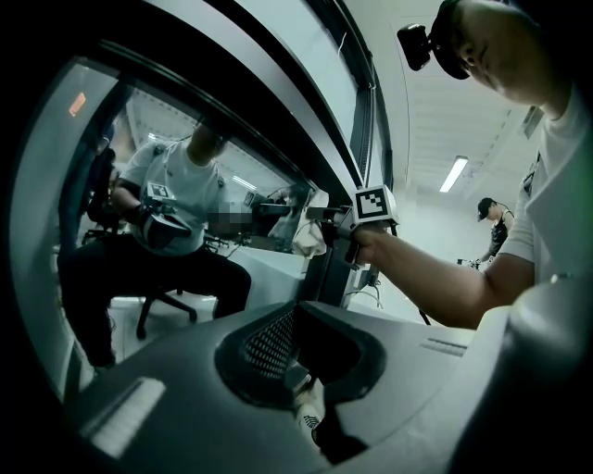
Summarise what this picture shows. A fisheye view shows a person in a white T-shirt and a cap with a camera-like device on it, reaching towards a dark reflective panel that mirrors a seated figure, with another person in a cap in the bright room behind.
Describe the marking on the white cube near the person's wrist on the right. It has a black square marker with a blocky black-and-white pattern, like a fiducial tag.
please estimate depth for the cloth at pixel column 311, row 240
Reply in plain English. I'd say 36 cm.
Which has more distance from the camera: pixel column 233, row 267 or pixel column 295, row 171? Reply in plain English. Pixel column 233, row 267 lies farther out.
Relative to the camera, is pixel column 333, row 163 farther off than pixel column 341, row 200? no
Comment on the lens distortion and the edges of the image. Strong fisheye distortion with dark, vignetted edges.
